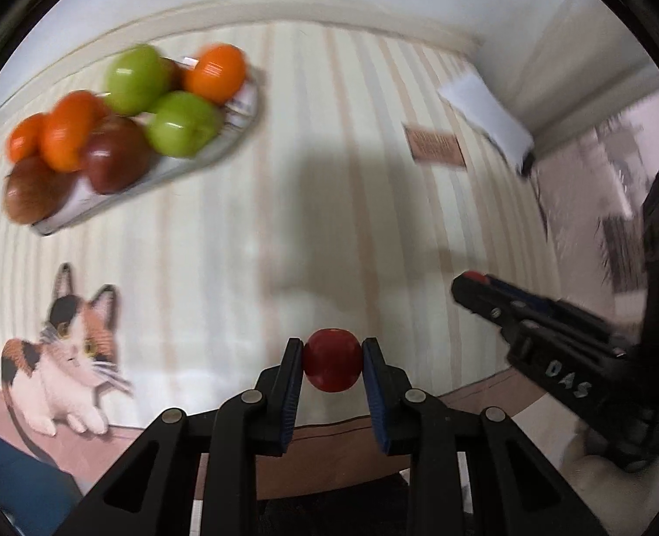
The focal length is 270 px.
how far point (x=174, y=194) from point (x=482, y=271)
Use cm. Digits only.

31.3

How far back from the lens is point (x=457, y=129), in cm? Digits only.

28.1

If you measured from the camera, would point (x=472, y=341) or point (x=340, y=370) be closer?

point (x=340, y=370)

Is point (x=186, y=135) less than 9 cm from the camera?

no

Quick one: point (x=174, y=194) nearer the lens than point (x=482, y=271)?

yes

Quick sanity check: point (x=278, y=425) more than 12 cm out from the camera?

no

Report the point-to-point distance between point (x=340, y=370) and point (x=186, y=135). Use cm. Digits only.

18.7

